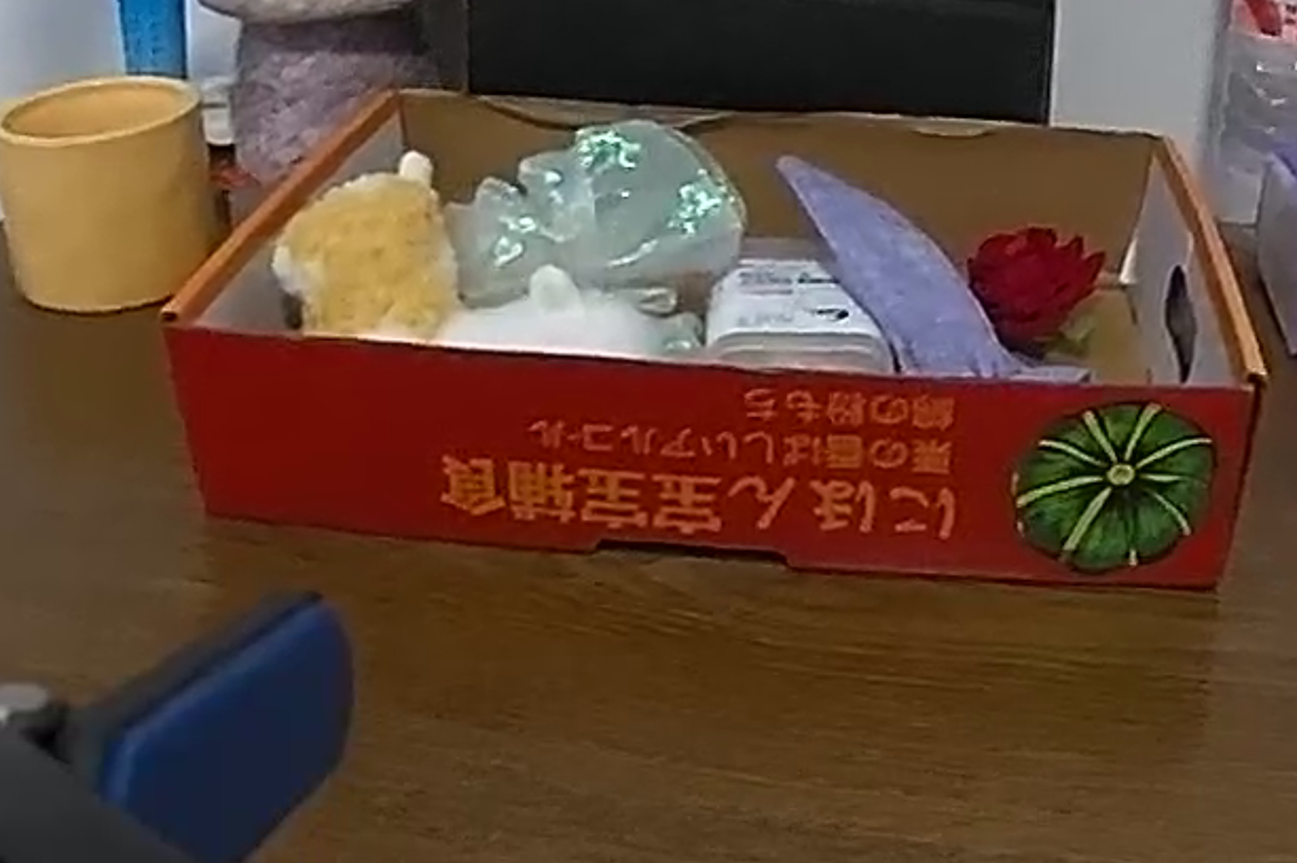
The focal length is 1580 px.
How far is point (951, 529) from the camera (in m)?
0.456
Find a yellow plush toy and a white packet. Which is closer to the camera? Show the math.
Yellow plush toy: at (375, 259), depth ≈ 47.4 cm
White packet: at (794, 311), depth ≈ 53.5 cm
Comparison: 47.4 < 53.5
Closer to the camera: yellow plush toy
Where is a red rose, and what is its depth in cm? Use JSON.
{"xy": [1035, 282], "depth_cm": 59.9}
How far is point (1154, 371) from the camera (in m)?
0.582
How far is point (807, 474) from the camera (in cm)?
45.1
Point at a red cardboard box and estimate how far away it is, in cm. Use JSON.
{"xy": [718, 476], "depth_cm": 45.2}
